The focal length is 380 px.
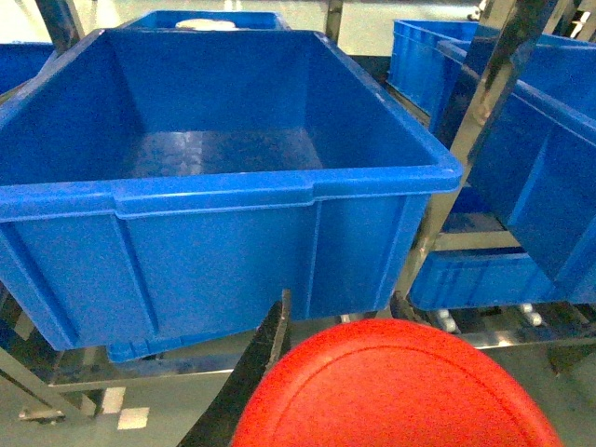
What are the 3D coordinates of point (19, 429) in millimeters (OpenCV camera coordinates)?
(-669, 451, 878)

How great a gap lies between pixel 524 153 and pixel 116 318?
1.538 feet

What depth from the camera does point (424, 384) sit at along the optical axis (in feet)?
0.233

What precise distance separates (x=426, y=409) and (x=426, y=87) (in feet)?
2.951

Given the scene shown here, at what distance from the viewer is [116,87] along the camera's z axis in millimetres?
577

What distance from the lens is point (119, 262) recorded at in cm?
26.7

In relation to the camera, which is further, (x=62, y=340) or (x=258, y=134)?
(x=258, y=134)

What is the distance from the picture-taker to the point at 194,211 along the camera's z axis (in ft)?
0.771

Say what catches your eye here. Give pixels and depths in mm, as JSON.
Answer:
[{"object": "large blue container", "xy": [214, 190], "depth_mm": 232}, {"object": "red button", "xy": [391, 392], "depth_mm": 70}]

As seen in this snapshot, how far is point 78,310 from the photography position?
11.64 inches

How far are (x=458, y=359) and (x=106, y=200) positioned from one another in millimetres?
216

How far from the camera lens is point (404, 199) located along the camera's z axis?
27.6 cm

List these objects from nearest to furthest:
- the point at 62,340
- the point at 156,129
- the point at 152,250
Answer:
the point at 152,250 → the point at 62,340 → the point at 156,129

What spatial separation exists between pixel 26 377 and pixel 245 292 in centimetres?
61.7

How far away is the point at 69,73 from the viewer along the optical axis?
41.9cm

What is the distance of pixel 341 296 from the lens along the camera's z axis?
0.345m

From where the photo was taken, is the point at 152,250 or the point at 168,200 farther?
the point at 152,250

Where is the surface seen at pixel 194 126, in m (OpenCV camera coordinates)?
(-0.204, -0.194, 0.676)
